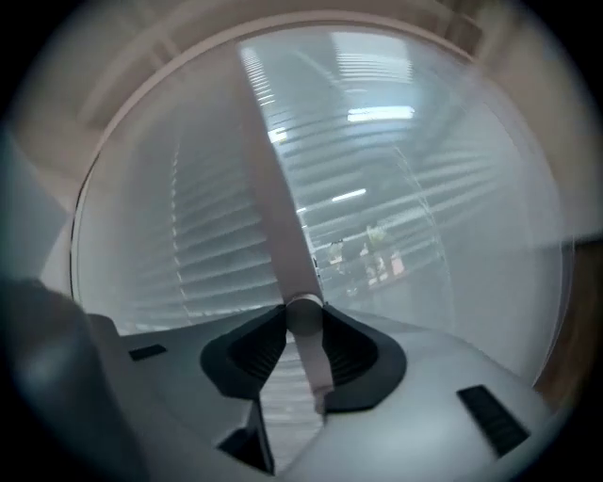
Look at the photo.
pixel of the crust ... Not in frame
